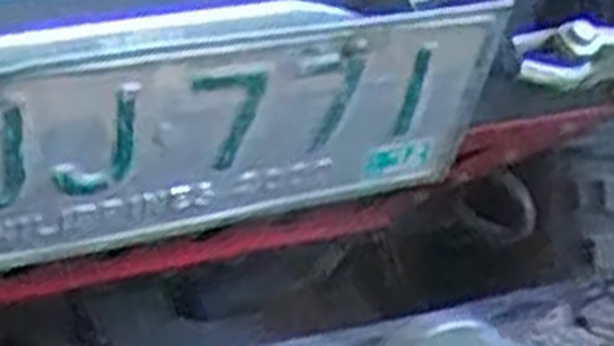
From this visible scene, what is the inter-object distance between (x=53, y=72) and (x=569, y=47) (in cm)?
30.5

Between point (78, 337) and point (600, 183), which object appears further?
point (78, 337)

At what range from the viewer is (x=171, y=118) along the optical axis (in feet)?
2.032

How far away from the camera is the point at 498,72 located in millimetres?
697

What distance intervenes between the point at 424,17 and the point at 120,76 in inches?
6.52

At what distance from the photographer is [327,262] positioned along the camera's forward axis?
122.4 centimetres

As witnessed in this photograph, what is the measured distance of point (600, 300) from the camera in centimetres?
67.4

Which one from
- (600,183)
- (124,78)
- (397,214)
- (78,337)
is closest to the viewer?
(124,78)

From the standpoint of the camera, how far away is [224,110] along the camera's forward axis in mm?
630

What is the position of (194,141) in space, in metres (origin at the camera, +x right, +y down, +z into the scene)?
(-0.060, -0.017, 0.638)

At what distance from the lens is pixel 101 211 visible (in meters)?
0.656

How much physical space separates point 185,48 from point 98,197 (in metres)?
0.100

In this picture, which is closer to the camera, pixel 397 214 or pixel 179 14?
pixel 179 14

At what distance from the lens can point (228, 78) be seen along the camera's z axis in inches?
24.31

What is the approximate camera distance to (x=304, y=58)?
628 mm

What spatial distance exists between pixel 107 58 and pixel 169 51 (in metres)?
0.032

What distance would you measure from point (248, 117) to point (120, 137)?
0.070 metres

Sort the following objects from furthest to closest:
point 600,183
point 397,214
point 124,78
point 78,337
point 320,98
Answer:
1. point 78,337
2. point 600,183
3. point 397,214
4. point 320,98
5. point 124,78

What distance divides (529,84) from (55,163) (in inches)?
11.20

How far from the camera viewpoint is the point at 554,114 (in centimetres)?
75.5

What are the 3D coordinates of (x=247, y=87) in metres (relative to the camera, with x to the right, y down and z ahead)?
(-0.031, -0.045, 0.626)

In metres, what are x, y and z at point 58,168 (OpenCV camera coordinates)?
(-0.130, -0.002, 0.618)
